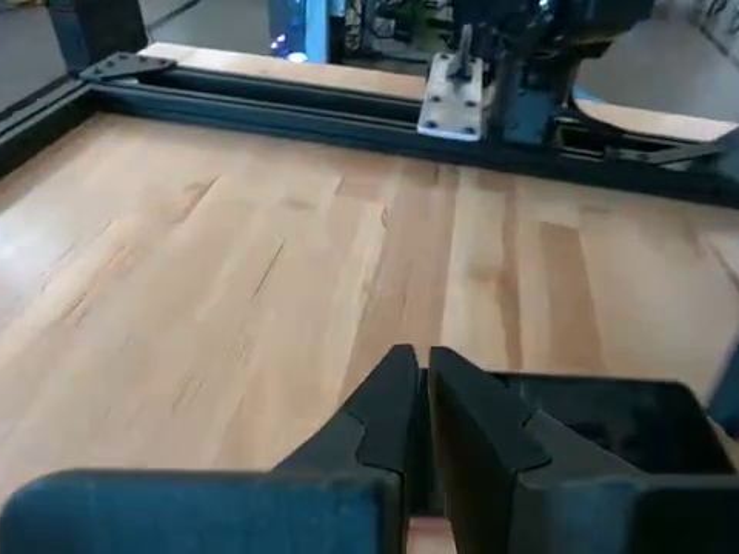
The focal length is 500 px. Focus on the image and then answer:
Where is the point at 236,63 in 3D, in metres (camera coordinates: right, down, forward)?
(-0.127, -0.204, 0.477)

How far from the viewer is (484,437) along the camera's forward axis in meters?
0.066

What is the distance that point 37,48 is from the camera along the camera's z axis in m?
2.477

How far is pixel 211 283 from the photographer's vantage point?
11.06 inches

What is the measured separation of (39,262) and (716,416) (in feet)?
1.194

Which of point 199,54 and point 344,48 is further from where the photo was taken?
point 344,48

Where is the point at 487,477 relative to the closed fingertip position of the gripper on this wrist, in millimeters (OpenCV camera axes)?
(4, 6, -45)

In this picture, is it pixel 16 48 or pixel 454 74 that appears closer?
pixel 454 74

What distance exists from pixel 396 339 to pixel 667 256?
7.84 inches

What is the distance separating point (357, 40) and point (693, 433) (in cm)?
269.3

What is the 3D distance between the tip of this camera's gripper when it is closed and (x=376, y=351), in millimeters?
145

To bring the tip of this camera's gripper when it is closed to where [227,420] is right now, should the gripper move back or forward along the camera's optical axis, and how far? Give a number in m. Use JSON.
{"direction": "forward", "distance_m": 0.110}

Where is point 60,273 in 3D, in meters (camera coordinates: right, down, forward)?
(-0.173, -0.002, 0.279)

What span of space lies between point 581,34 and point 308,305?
242 millimetres

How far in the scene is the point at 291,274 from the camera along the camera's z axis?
0.953ft

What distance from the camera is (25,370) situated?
0.758ft

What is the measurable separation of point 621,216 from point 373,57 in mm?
2502

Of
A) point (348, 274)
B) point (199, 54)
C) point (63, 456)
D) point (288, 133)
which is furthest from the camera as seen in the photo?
point (199, 54)

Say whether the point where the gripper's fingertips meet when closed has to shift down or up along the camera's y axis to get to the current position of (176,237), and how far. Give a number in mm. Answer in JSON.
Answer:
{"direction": "up", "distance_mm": 44}

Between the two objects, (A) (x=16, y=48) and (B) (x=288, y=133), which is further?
(A) (x=16, y=48)

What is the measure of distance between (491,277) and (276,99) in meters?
0.256

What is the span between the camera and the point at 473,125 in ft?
1.279

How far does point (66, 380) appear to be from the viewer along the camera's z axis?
22.8 cm

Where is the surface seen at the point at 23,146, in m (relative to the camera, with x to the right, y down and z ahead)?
(-0.250, -0.094, 0.359)

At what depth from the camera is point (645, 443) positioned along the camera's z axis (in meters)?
0.219

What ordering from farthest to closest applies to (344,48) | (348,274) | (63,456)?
(344,48) → (348,274) → (63,456)

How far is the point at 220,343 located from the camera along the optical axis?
250mm
